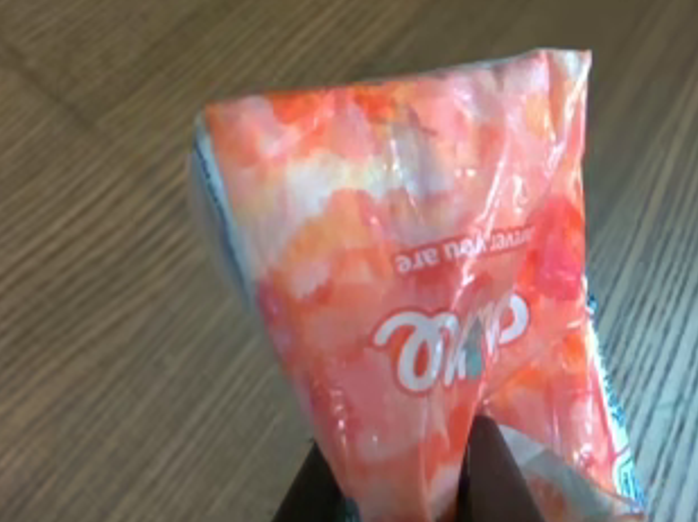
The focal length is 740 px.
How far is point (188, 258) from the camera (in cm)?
20.3
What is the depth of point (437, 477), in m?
0.08
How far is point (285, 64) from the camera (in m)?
0.24
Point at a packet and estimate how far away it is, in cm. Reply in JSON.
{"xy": [389, 199], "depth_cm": 8.3}
